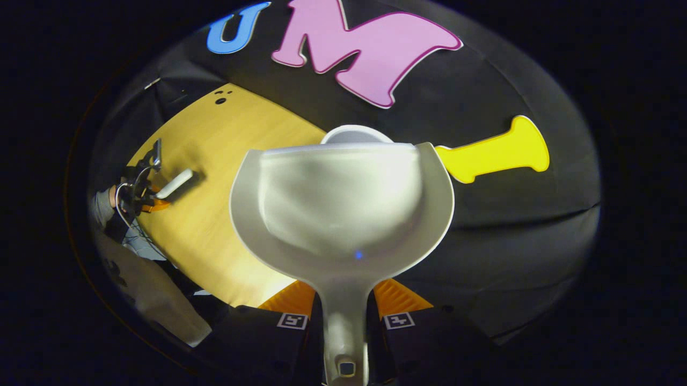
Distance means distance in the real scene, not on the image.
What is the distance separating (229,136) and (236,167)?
0.164 meters

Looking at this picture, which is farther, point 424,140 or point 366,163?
point 424,140

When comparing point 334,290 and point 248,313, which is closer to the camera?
point 248,313

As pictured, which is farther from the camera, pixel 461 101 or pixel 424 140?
pixel 424 140

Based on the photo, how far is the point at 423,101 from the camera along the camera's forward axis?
0.262m

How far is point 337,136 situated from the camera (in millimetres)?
372

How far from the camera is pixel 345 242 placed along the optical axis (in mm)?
163

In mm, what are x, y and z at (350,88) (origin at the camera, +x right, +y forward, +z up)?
(15, 322, 284)

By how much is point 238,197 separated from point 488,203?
1.957 ft

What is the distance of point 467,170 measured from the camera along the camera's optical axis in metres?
0.349

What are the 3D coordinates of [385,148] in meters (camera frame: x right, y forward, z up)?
(0.046, 0.179, 0.061)

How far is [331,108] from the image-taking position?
44.0 centimetres

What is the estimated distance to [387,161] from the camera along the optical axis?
17.9 cm

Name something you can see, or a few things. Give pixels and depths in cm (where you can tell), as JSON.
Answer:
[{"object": "desktop", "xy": [236, 145], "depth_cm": 51.0}, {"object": "broom", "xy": [174, 183]}, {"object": "dustpan", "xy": [343, 203], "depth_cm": 17.6}]

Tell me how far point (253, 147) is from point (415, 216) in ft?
1.935

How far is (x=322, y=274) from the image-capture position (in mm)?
125

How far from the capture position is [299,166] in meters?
0.180

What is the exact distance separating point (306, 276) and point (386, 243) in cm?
8.3
